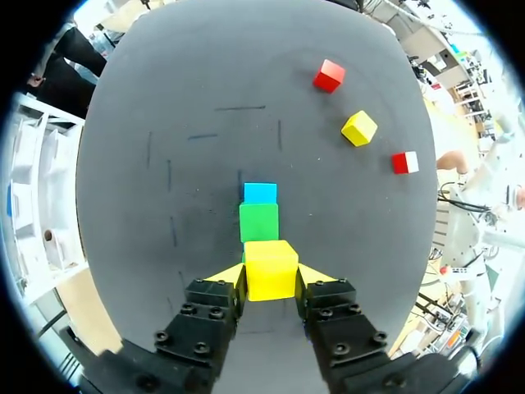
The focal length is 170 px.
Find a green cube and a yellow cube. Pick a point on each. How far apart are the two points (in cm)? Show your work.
Green cube: pixel (259, 217), depth ≈ 13.1 cm
Yellow cube: pixel (272, 260), depth ≈ 9.5 cm
Offset in the image plane ≈ 2.3 cm
Depth offset = 13.1 − 9.5 = 3.6 cm
Total distance = √(offset in the image plane² + depth offset²) = √(2.3² + 3.6²) = 4.3 cm
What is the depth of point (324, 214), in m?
0.20
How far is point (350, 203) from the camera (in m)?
0.20
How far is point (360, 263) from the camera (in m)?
0.21
